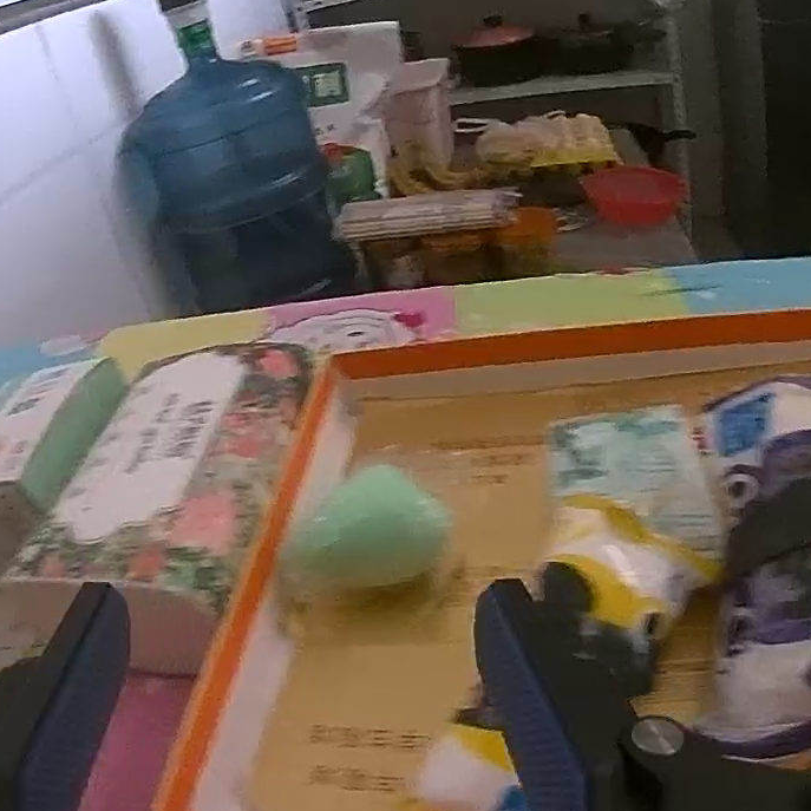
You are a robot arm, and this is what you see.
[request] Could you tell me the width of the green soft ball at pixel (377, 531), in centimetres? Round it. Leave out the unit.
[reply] 5
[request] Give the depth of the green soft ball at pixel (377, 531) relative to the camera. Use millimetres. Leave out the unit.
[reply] 232
